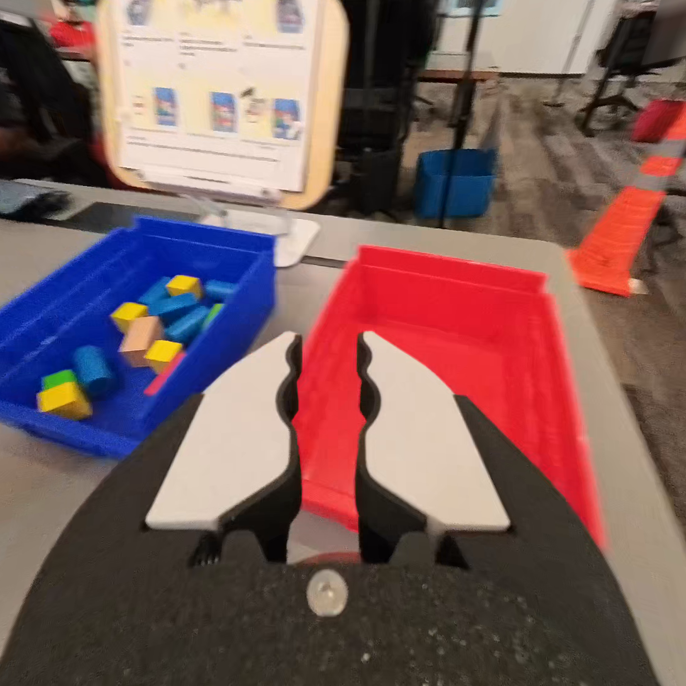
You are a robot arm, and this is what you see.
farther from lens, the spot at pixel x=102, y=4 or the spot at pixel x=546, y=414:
spot at pixel x=102, y=4
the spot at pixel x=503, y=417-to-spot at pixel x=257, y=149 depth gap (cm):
9.2
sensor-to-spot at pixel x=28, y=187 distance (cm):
68.7
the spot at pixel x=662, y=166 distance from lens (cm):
140.6
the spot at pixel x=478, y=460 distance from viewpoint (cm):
7.5
